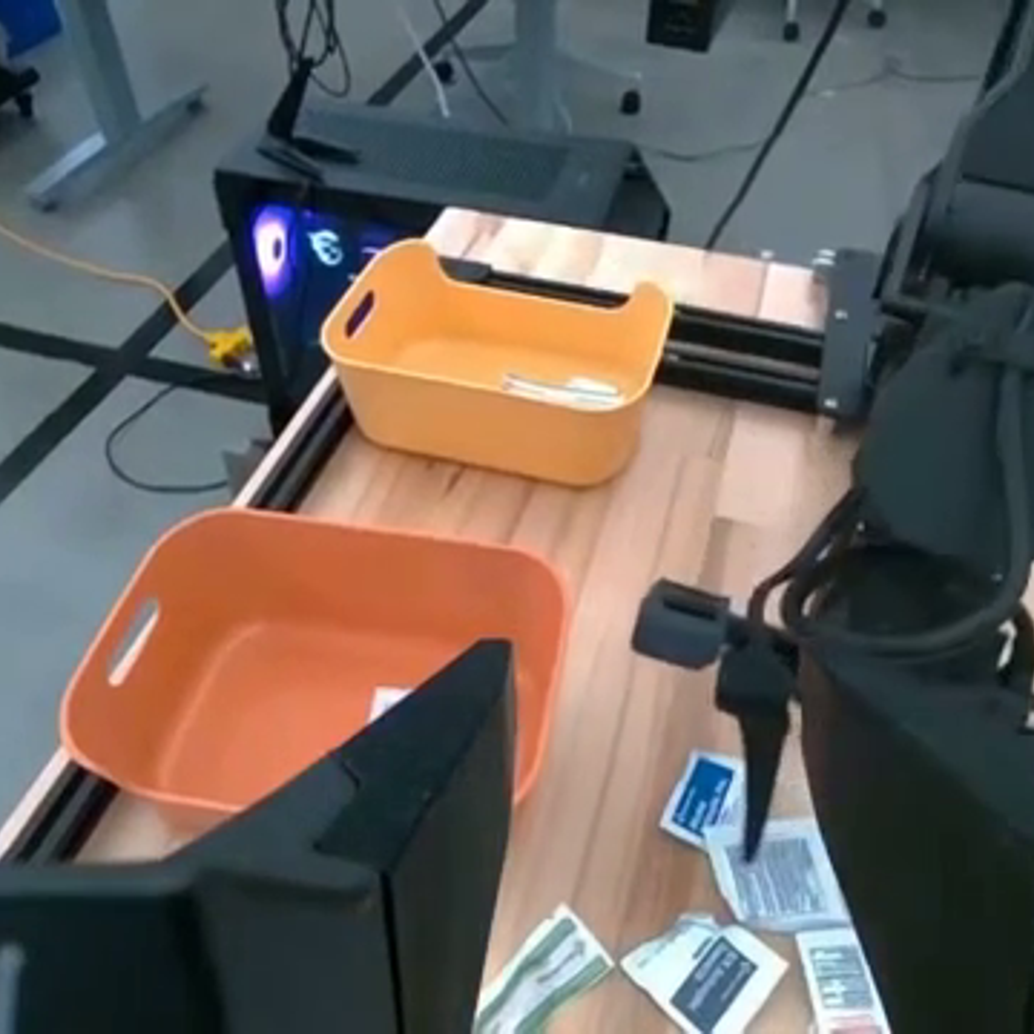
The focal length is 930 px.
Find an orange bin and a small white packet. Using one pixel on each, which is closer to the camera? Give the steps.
Orange bin: at (518, 360), depth ≈ 66.6 cm
Small white packet: at (779, 888), depth ≈ 41.8 cm
Compare the depths: 41.8 < 66.6
Closer: small white packet
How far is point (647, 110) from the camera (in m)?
2.912
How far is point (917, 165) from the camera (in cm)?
277.4
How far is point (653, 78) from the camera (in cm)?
307.5
